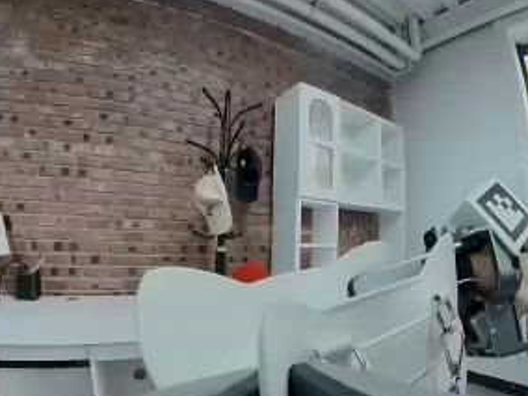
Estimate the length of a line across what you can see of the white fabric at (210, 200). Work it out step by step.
Real span ~ 26.5 cm
Endpoints: (204, 175), (219, 232)
Apparent span = sqrt((219 - 204)**2 + (232 - 175)**2) = 59 px
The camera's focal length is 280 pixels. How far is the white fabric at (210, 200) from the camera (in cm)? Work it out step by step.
Distance = focal length * real span / apparent span = 280 * 26.5 / 59 = 125.8 cm
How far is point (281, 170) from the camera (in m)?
1.569
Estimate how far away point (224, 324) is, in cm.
14.6
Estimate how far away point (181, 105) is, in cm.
143.2
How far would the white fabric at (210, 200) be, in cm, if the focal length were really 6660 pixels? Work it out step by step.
Distance = focal length * real span / apparent span = 6660 * 26.5 / 59 = 2991.4 cm
